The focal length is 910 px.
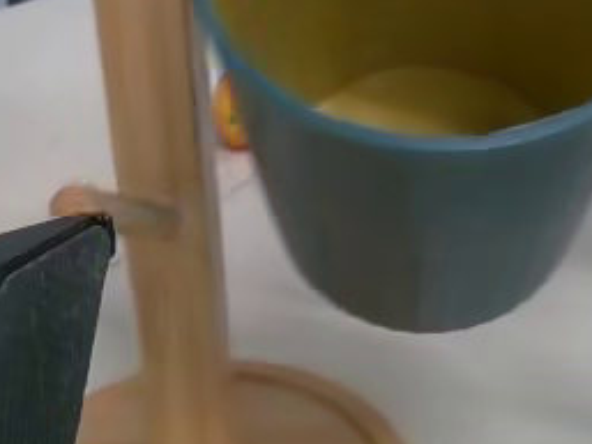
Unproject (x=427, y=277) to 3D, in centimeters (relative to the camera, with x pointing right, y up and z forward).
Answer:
(2.6, -1.1, 18.1)

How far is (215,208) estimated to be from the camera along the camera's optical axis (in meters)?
0.220

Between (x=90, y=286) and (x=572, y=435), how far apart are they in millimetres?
242

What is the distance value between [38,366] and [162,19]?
0.121m

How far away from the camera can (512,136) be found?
0.451 feet

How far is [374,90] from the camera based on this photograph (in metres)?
0.225

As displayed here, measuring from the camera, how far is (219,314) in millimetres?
235

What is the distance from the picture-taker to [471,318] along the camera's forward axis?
7.99 inches

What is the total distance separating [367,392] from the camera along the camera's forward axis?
0.325m

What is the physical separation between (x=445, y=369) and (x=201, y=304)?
0.452ft

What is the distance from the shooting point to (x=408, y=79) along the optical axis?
22.5 centimetres

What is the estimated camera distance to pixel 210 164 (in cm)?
21.5

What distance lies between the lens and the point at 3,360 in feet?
0.243

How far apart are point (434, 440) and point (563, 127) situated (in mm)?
187

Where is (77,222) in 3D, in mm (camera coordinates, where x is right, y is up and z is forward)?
(-23, 0, 97)

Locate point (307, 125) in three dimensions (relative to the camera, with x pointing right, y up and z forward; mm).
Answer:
(2, 15, 145)

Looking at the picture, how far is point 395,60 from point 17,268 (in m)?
0.159
